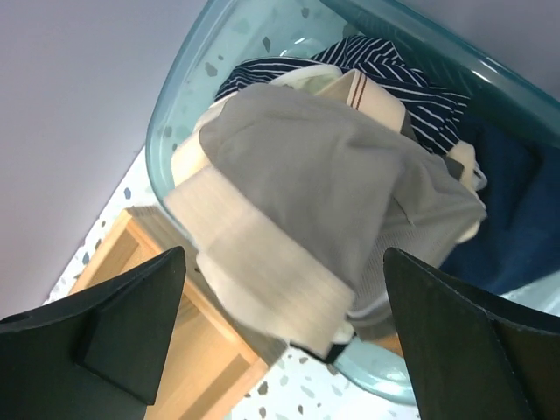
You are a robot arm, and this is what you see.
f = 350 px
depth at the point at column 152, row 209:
41.5 centimetres
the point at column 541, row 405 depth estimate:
6.2 centimetres
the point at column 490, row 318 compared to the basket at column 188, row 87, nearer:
The point at column 490, row 318
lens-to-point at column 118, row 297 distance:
9.1 centimetres
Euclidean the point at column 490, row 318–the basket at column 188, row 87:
35.2 centimetres
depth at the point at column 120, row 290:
9.6 centimetres
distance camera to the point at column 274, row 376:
39.3 centimetres
